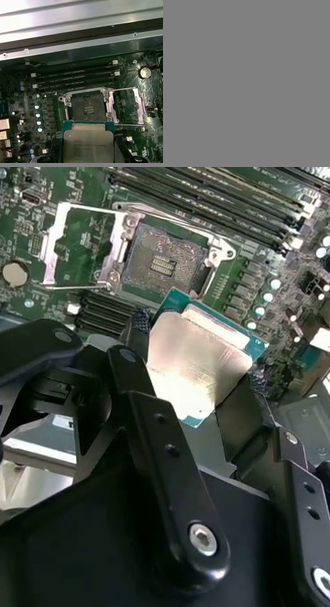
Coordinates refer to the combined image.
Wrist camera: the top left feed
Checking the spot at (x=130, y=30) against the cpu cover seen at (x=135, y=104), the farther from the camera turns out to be the cpu cover seen at (x=135, y=104).
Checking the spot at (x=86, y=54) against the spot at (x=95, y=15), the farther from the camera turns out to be the spot at (x=95, y=15).
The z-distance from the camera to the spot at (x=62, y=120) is 324 mm.
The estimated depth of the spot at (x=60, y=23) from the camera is 358 mm.
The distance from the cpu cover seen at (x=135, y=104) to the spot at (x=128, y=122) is 33 mm.
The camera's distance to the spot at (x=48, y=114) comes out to 324 mm.
